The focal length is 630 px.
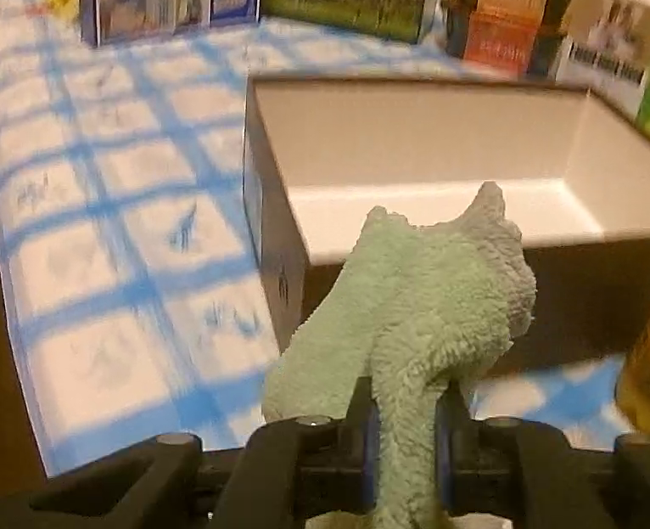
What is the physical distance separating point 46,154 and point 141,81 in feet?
0.662

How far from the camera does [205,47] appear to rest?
2.839 ft

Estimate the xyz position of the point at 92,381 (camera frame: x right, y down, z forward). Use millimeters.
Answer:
(-154, 76, 391)

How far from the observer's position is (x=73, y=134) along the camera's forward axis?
63.6 centimetres

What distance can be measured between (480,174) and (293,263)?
0.323 metres

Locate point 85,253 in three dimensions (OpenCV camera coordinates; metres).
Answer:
(-0.195, -0.008, 0.488)

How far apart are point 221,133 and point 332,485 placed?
0.599 m

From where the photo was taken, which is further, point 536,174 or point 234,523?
point 536,174

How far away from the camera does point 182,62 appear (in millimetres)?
814

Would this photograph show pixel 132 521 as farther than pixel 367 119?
No

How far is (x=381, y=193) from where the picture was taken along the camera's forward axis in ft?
1.935

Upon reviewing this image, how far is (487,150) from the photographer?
1.952 ft

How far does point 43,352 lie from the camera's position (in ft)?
1.335

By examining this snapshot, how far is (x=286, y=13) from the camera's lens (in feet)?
3.207

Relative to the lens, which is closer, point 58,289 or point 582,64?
point 58,289

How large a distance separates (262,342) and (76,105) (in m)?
0.430

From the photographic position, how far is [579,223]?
0.586 meters

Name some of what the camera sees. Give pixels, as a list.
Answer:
- empty open box (478, 176)
- fluffy pale-green cloth (418, 320)
